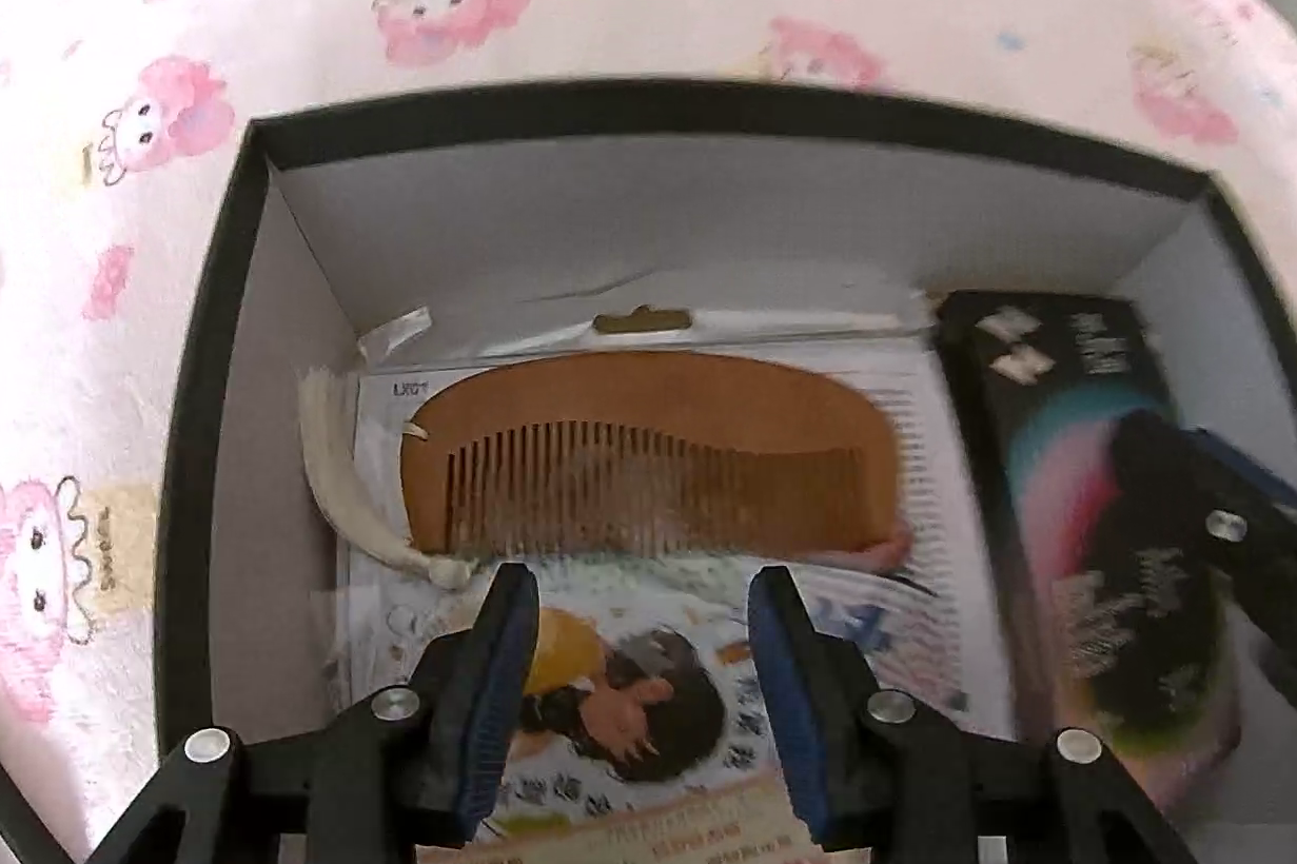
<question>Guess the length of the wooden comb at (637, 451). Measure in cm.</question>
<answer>12.5</answer>
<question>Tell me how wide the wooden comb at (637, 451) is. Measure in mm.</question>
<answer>50</answer>
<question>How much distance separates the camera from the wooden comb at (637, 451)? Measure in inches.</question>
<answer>6.0</answer>
